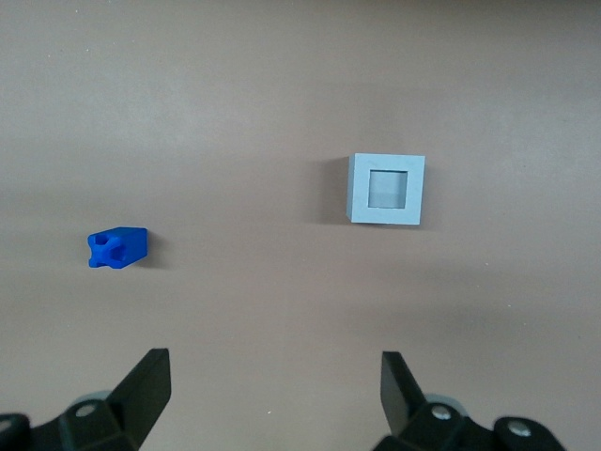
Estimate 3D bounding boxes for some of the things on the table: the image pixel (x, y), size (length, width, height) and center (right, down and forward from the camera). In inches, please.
blue plastic block: [118, 247], [1.9, 1.9, 3.5], [-10.2, 1.1, 20.7] in

